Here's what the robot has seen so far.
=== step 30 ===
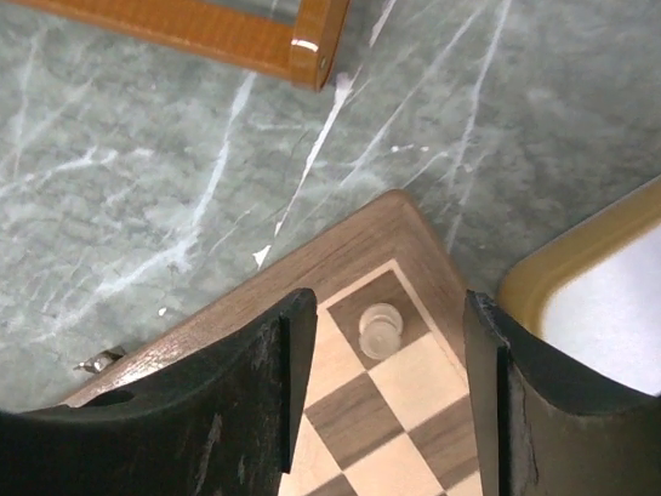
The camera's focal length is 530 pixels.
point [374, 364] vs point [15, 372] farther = point [15, 372]
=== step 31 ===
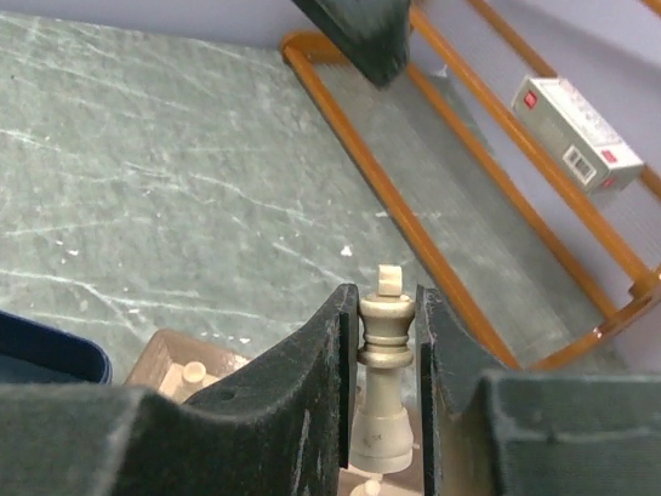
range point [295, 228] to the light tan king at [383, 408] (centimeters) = 38
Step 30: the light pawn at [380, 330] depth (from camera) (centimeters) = 20
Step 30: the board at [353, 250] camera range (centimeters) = 21
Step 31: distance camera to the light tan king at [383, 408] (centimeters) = 14
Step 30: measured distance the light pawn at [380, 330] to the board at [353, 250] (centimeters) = 3
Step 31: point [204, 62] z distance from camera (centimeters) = 62
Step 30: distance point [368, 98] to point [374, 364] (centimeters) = 11
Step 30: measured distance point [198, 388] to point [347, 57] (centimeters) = 18
